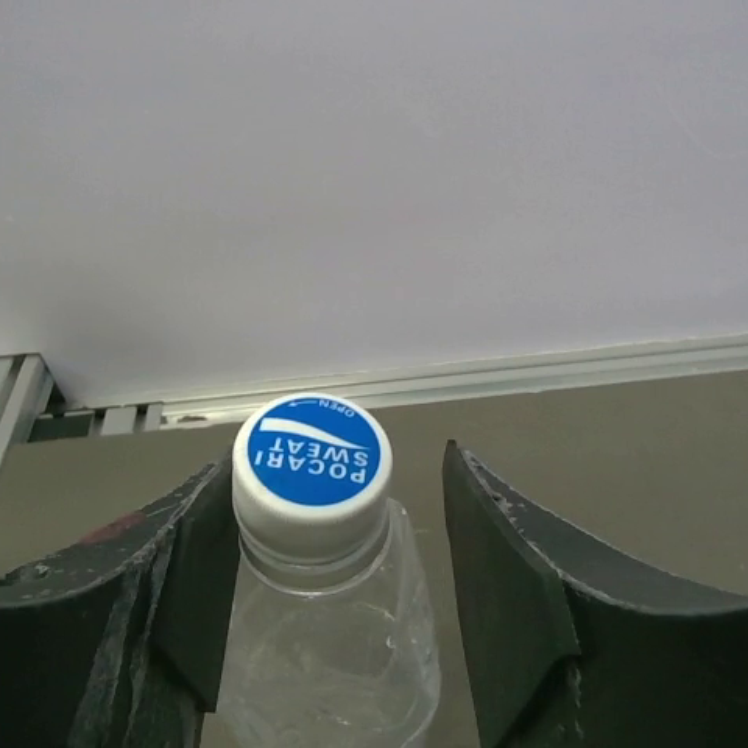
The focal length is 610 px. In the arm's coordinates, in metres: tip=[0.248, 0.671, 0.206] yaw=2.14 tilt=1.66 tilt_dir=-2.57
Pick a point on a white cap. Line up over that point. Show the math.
White cap: pixel (309, 455)
Where the gripper would land: (347, 461)
Offset right in the image ~ -0.007 m
Offset up in the image ~ -0.018 m
Image right, in the arm's axes = (cos(yaw), sin(yaw)) = (cos(2.14), sin(2.14)) = (-0.539, 0.842)
Image up, in the arm's axes = (-sin(yaw), cos(yaw)) = (-0.842, -0.539)
Move = offset right * image right + offset up * image up = -0.007 * (-0.539, 0.842) + (-0.018) * (-0.842, -0.539) = (0.019, 0.004) m
Target = tip + move = (0.248, 0.671) + (0.019, 0.004) = (0.267, 0.675) m
Distance to move = sqrt(0.019**2 + 0.004**2) = 0.019 m
Lined up already (within 0.02 m)? 0.019 < 0.02, so yes
